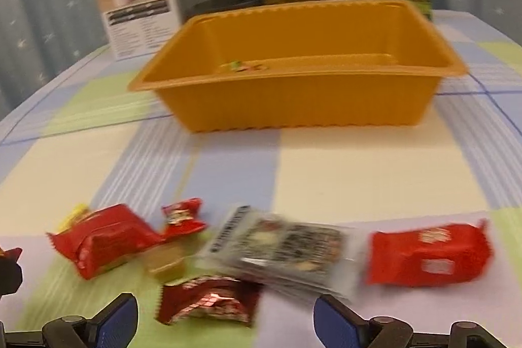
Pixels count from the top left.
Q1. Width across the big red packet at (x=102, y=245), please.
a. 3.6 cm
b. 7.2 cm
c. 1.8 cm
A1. a. 3.6 cm

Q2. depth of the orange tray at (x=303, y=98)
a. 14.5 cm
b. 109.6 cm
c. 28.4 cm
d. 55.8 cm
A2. c. 28.4 cm

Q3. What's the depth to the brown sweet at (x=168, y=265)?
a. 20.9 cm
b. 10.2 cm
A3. a. 20.9 cm

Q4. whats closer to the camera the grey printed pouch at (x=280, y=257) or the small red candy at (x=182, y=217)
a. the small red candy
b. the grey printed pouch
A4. b. the grey printed pouch

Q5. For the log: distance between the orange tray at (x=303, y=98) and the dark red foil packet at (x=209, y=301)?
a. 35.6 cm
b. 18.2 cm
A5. b. 18.2 cm

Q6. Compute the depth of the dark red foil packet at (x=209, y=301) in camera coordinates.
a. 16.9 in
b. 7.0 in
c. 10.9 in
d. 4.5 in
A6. b. 7.0 in

